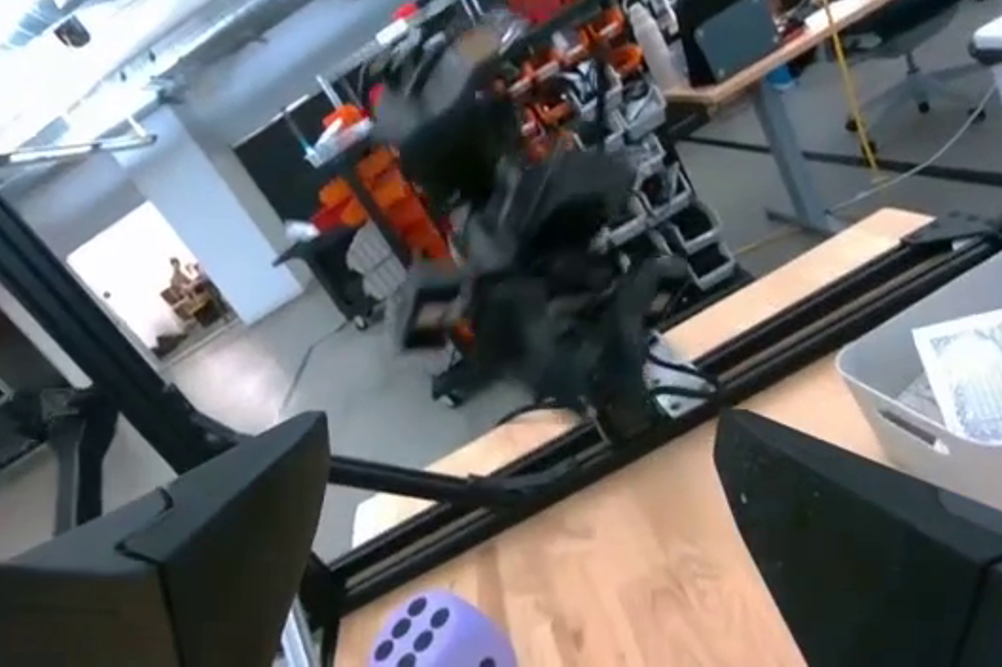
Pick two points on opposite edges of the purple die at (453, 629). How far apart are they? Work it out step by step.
Physical size ≈ 8.7 cm
Edges: (383, 629), (501, 629)
Size in pixels = 501 - 383 = 118 px
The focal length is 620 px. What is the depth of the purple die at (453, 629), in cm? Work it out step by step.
Depth = focal length * physical size / size in pixels = 620 * 8.7 / 118 = 45.7 cm
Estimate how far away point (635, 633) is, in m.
0.43
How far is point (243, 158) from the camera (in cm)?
442.2
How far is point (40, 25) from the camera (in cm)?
358.6
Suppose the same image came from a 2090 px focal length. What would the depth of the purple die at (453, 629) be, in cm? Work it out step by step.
Depth = focal length * physical size / size in pixels = 2090 * 8.7 / 118 = 154.1 cm
